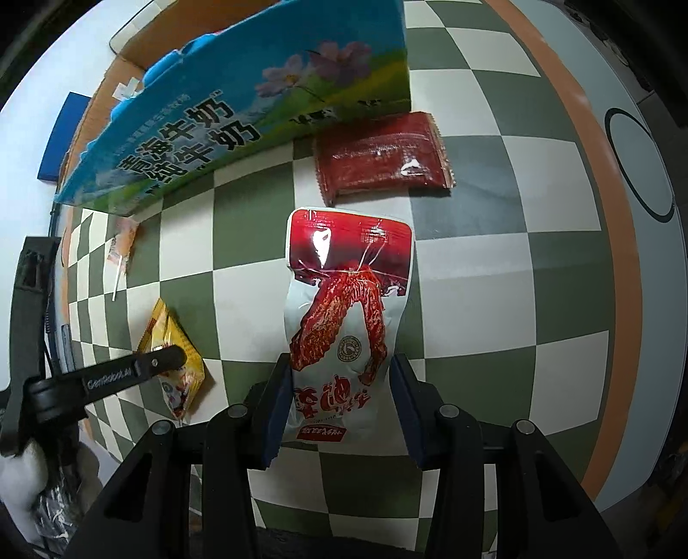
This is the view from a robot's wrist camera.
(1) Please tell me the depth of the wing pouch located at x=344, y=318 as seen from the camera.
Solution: 10.8 centimetres
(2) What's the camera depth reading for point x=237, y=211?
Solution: 19.5 centimetres
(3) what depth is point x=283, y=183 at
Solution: 18.4 centimetres
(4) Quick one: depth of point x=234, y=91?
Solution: 10.8 centimetres
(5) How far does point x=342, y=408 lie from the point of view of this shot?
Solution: 11.3 centimetres
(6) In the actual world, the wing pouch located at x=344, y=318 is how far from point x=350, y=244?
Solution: 3.2 centimetres
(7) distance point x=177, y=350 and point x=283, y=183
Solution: 15.3 centimetres
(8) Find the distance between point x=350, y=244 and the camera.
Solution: 11.4 centimetres
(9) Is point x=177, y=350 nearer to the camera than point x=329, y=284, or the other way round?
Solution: point x=329, y=284
